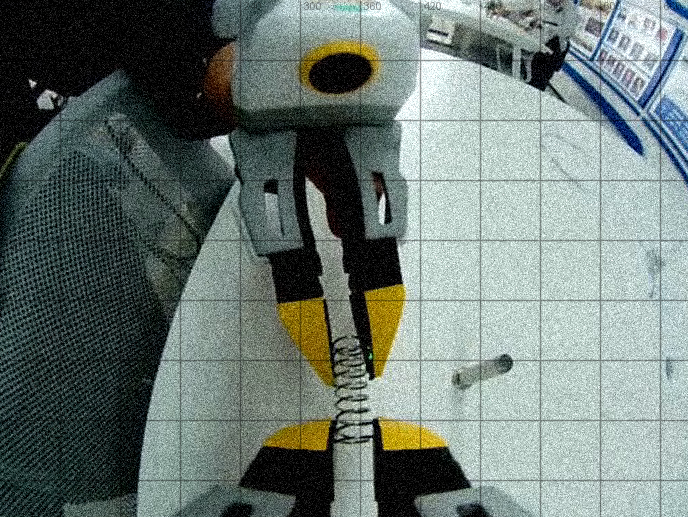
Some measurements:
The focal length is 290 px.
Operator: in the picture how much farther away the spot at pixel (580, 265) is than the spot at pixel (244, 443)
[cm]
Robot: 9.4cm.
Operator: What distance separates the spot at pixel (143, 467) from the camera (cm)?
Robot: 13.3cm.
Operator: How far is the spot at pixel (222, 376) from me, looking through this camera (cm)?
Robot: 17.9cm.
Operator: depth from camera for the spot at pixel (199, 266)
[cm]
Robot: 22.3cm.
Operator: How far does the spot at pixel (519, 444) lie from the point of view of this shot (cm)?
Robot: 15.8cm.
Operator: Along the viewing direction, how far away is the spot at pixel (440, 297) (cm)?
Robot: 22.1cm.
